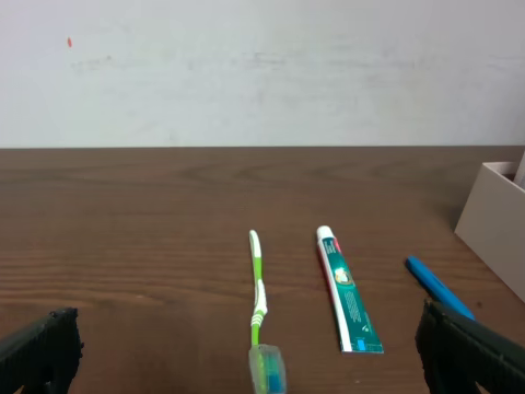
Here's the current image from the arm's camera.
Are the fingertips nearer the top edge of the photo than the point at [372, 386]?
Yes.

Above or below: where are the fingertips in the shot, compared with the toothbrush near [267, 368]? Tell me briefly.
The fingertips appear above the toothbrush near [267, 368] in the shot.

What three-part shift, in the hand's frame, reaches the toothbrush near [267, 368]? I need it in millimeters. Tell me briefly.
Go 19 mm right, 147 mm down and 102 mm forward.

